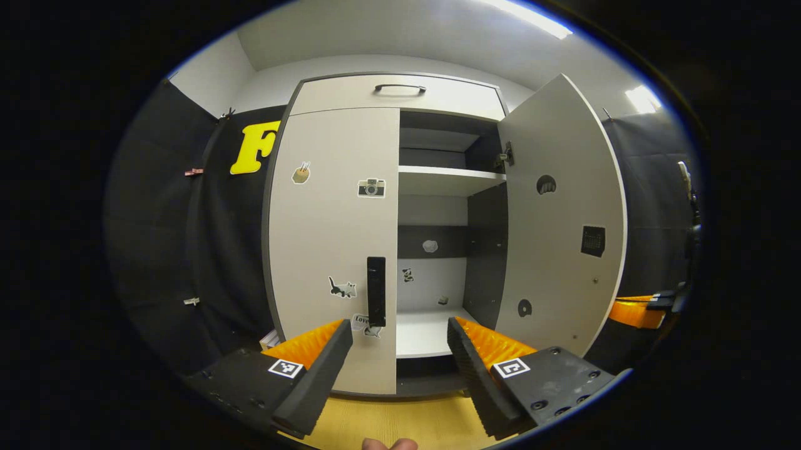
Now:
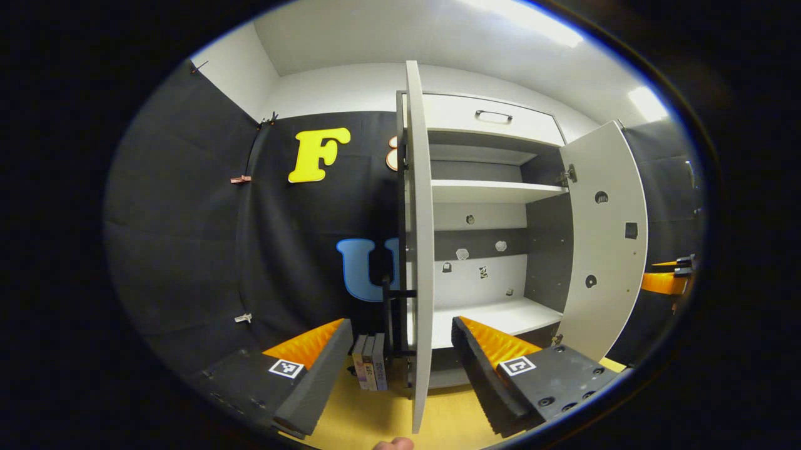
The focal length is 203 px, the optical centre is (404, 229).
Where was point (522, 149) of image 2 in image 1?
[454, 128]
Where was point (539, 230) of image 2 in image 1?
[479, 230]
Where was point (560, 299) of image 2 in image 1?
[492, 320]
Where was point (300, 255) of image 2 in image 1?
[235, 244]
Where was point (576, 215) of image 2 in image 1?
[511, 211]
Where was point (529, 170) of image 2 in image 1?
[472, 157]
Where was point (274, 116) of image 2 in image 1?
[231, 111]
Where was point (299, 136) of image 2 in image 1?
[245, 130]
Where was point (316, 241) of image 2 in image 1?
[248, 231]
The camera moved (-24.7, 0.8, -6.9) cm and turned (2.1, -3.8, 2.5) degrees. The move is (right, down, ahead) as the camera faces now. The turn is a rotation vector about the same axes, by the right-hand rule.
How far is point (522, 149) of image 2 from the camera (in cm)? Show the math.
Match in image 1: (454, 128)
Lens distortion: too large to triangulate
Depth by eye ≈ 52.2 cm
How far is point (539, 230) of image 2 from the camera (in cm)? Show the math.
Match in image 1: (479, 230)
Lens distortion: too large to triangulate
Depth by eye ≈ 64.3 cm
